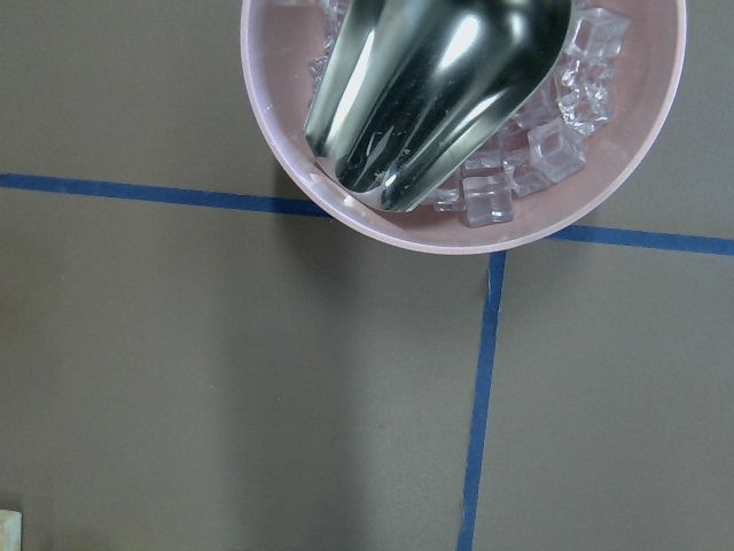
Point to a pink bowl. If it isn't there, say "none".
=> 459,235
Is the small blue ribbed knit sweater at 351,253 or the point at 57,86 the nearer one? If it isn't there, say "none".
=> none
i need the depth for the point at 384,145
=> About 27.6 cm
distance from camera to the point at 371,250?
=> About 34.6 cm
